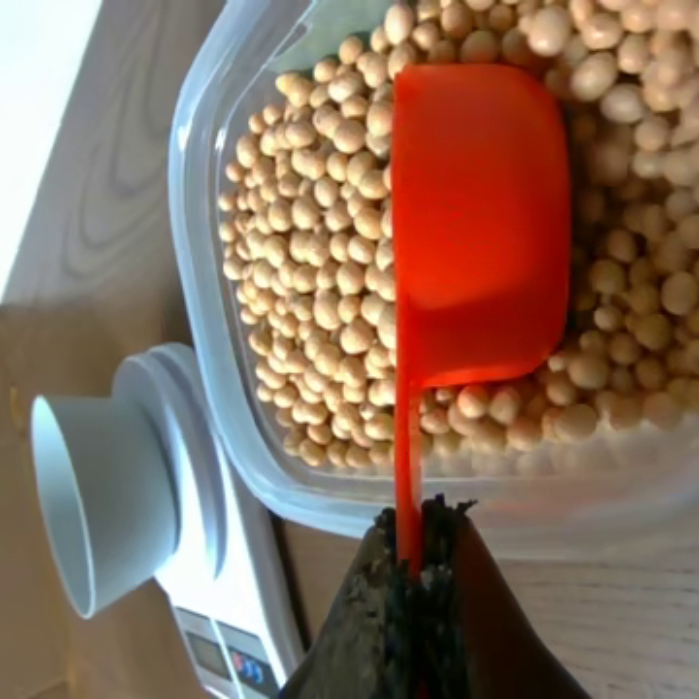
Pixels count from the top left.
measured fingertip distance to the tub at pixel (208, 311) - 10.8 cm
the orange scoop at pixel (472, 222) observed depth - 10.3 cm
offset from gripper axis to the beans at pixel (663, 253) - right 4.3 cm, up 4.2 cm
the beans at pixel (663, 253) approach depth from the fingertips - 2.9 cm
sideways move to the orange scoop at pixel (472, 222) - right 1.1 cm
the orange scoop at pixel (472, 222) vertical alignment error from the gripper axis, hand camera - up 4.7 cm
